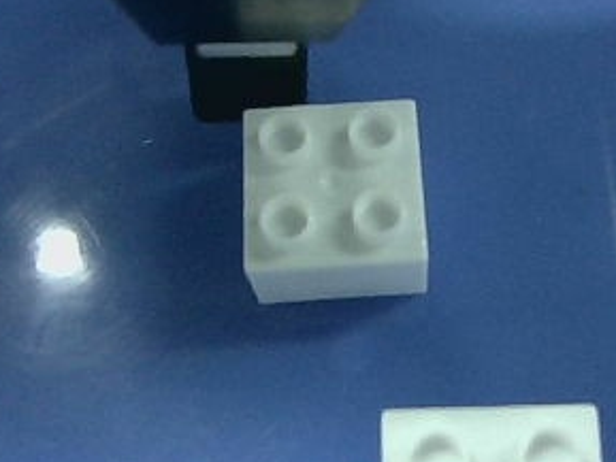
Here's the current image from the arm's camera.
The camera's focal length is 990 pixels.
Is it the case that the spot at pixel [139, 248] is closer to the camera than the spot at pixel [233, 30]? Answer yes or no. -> No
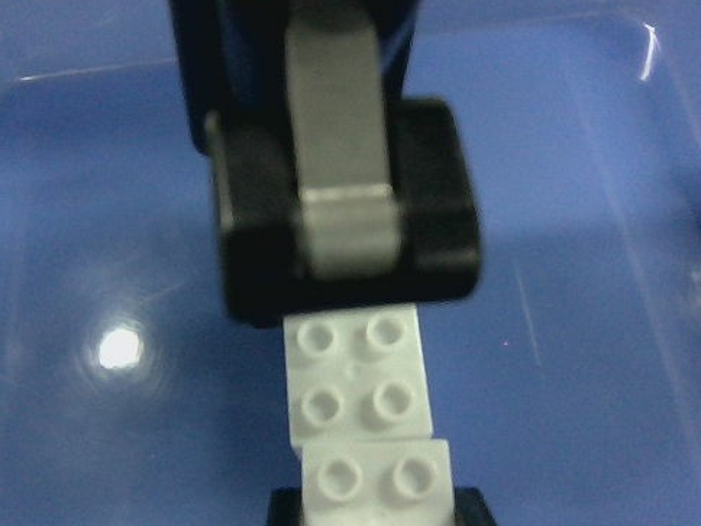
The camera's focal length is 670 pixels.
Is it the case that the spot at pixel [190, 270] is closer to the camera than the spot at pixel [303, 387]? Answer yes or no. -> No
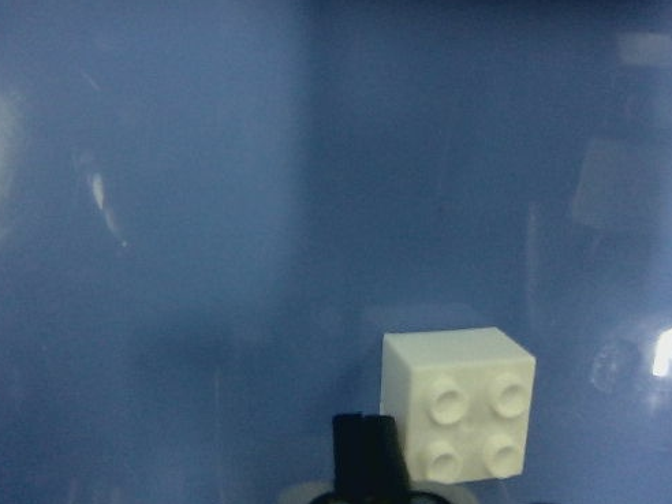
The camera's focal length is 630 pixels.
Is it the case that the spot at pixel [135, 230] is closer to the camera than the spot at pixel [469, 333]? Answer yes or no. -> Yes
